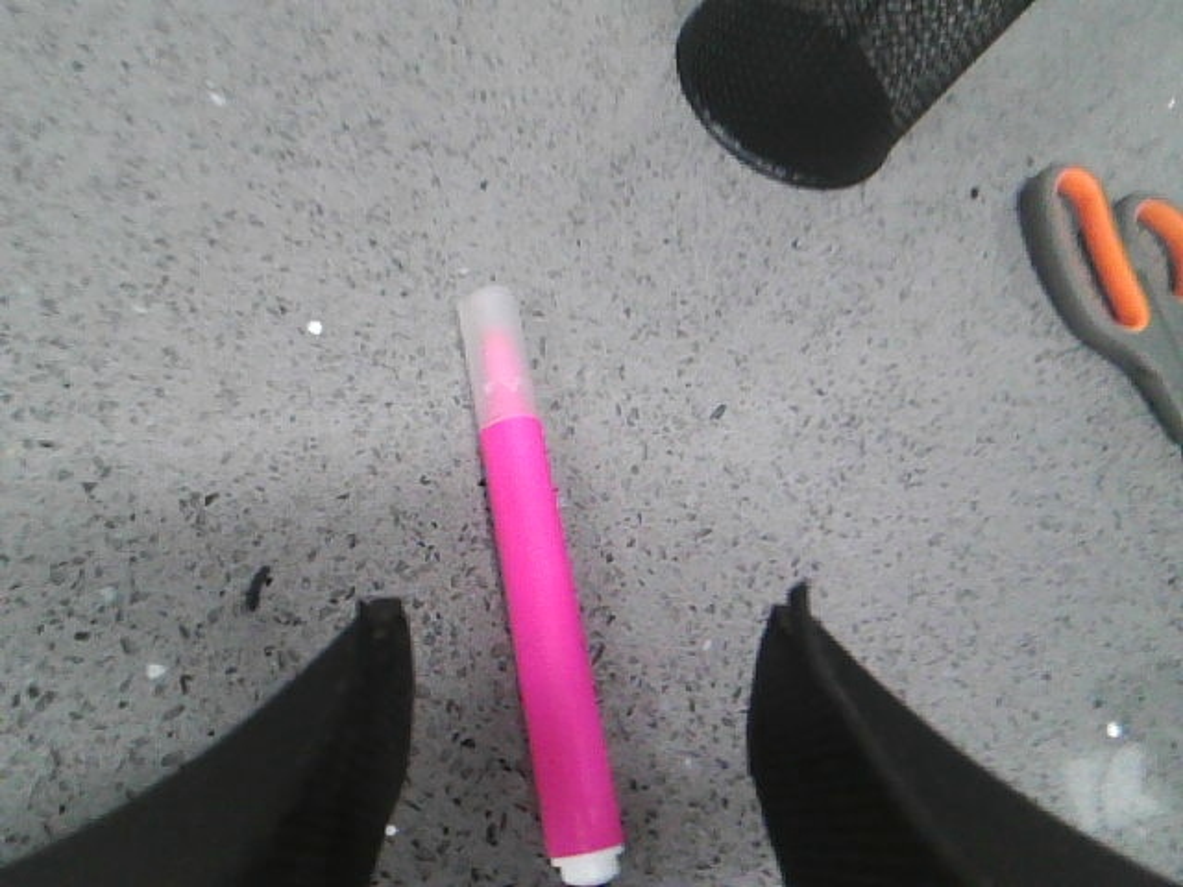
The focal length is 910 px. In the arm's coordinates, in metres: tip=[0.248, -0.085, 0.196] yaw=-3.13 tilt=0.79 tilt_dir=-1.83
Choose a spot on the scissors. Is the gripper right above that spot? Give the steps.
Scissors: pixel (1122, 305)
Spot straight below the gripper: (464, 715)
Error right in the image ≈ 0.213 m
Error up in the image ≈ 0.141 m
Image right, in the arm's axes = (cos(yaw), sin(yaw)) = (cos(-3.13), sin(-3.13)) = (-1.000, -0.012)
Image up, in the arm's axes = (-sin(yaw), cos(yaw)) = (0.012, -1.000)
Move = error right × image right + error up × image up = 0.213 × (-1.000, -0.012) + 0.141 × (0.012, -1.000) = (-0.211, -0.144) m
Goal = tip + move = (0.248, -0.085) + (-0.211, -0.144) = (0.037, -0.229) m
Distance to move = √((-0.211)² + (-0.144)²) = 0.255 m
Lined up (within 0.02 m)? 0.255 ≥ 0.02, so no
